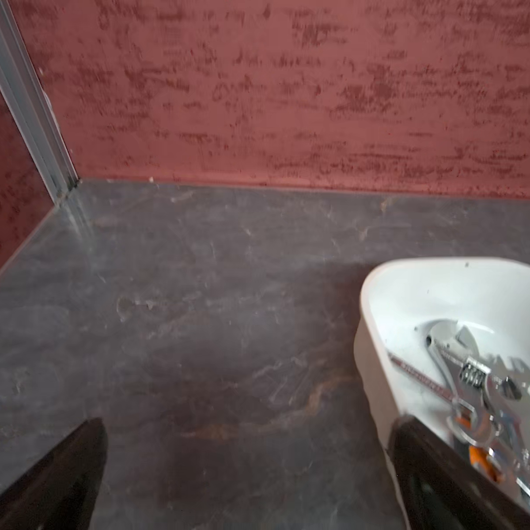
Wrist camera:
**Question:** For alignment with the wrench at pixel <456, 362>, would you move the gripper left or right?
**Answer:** right

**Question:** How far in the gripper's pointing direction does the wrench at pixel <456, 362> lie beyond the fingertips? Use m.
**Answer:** ~0.116 m

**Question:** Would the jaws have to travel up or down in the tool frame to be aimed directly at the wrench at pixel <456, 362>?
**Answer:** down

